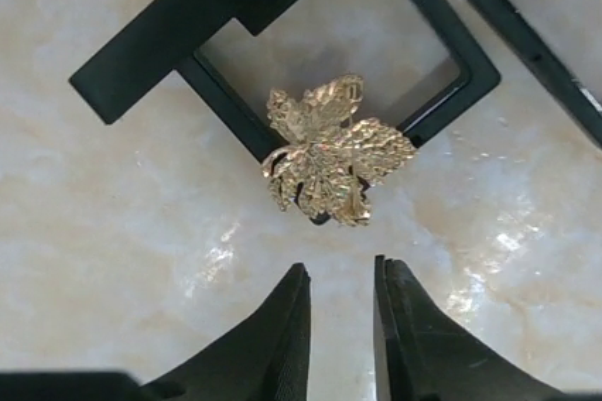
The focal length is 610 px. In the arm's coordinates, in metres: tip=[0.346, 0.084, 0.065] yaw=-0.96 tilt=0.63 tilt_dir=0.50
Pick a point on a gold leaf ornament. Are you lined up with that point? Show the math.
Gold leaf ornament: at (341, 154)
Spot straight below the gripper: (337, 221)
Error right in the picture ≈ -0.001 m
Error up in the picture ≈ 0.025 m
Picture right, in the arm's axes = (cos(yaw), sin(yaw)) = (cos(-0.96), sin(-0.96)) = (0.574, -0.819)
Picture up, in the arm's axes = (-sin(yaw), cos(yaw)) = (0.819, 0.574)
Move = error right * picture right + error up * picture up = -0.001 * (0.574, -0.819) + 0.025 * (0.819, 0.574) = (0.020, 0.015) m
New position = tip + move = (0.346, 0.084) + (0.020, 0.015) = (0.366, 0.099) m
Distance to move = sqrt(0.020^2 + 0.015^2) = 0.025 m
Lined up (within 0.02 m)? 0.025 >= 0.02, so no
